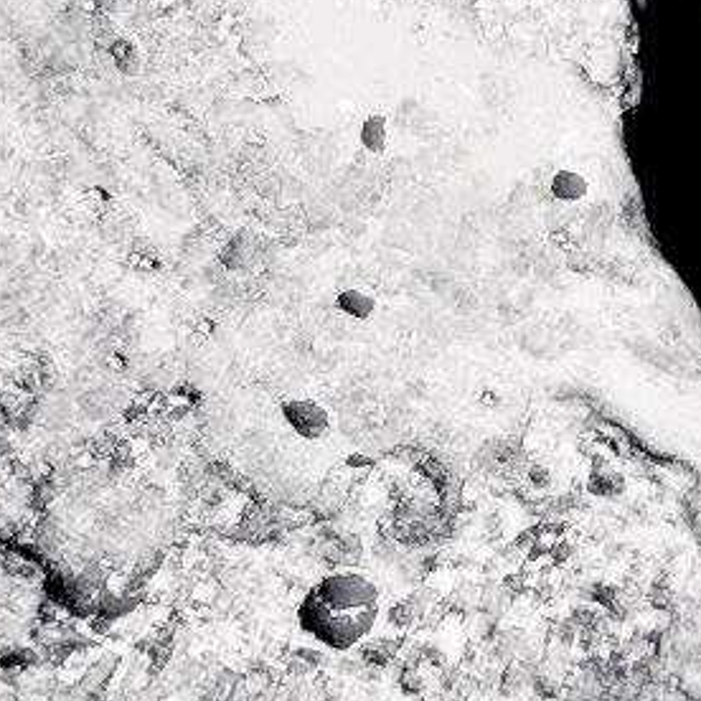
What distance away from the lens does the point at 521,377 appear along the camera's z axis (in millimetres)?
1444

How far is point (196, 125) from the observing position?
1.78 m

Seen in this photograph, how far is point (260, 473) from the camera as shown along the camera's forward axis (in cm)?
139

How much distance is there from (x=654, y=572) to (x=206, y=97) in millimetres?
1308

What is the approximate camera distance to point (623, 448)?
1.29 m

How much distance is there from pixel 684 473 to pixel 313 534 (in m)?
0.61

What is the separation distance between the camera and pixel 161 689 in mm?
1163

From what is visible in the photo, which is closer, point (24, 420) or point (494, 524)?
point (494, 524)

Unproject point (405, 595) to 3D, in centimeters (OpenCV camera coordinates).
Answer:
(9, 36, 117)

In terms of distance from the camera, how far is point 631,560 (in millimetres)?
1140

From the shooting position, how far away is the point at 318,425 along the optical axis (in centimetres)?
143

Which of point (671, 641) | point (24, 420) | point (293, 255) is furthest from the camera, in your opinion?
point (293, 255)

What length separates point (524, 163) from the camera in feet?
5.62

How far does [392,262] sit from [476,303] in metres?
0.20

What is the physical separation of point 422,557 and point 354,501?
0.15 m

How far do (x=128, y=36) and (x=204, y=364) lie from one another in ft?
2.51

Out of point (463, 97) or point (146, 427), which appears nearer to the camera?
point (146, 427)

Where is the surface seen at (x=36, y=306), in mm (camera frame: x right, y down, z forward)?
(-526, -71, 1546)

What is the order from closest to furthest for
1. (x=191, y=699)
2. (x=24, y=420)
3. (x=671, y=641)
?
(x=671, y=641), (x=191, y=699), (x=24, y=420)

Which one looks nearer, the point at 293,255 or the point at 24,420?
the point at 24,420

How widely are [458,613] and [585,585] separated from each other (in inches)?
7.4

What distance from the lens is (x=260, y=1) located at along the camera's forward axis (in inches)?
72.1

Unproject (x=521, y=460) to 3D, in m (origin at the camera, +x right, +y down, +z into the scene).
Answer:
(0.29, 0.19, 1.31)
